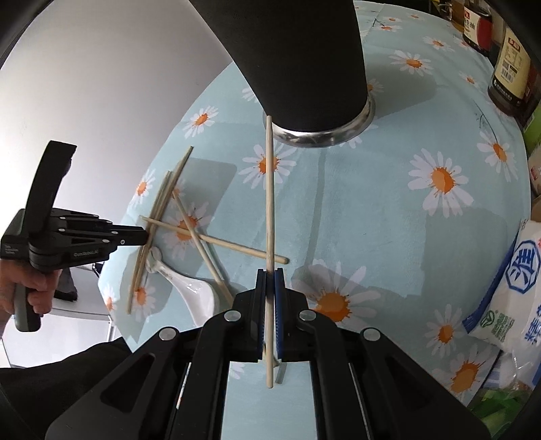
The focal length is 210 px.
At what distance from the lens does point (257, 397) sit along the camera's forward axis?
0.124 meters

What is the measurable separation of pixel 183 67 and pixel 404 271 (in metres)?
1.593

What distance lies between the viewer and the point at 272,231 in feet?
0.412

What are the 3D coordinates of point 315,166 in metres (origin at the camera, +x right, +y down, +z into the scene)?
(0.040, -0.048, 0.165)

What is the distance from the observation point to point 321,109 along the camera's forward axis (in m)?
0.139

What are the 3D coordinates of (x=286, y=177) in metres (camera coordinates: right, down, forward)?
(0.016, -0.040, 0.173)

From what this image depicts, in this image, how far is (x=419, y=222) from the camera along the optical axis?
0.120m

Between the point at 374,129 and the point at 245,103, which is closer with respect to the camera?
the point at 374,129

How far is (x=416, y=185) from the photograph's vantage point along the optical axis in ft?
0.416

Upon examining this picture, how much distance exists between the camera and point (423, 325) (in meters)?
0.098

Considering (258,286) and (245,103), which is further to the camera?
(245,103)

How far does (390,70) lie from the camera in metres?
0.164

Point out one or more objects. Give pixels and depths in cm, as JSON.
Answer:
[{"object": "black cup", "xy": [304, 51], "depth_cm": 9.2}]

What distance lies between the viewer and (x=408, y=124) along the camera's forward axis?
141 mm

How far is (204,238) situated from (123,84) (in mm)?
1307

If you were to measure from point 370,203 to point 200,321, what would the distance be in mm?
170

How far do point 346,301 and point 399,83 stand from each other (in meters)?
0.231

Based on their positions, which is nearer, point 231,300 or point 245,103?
point 231,300
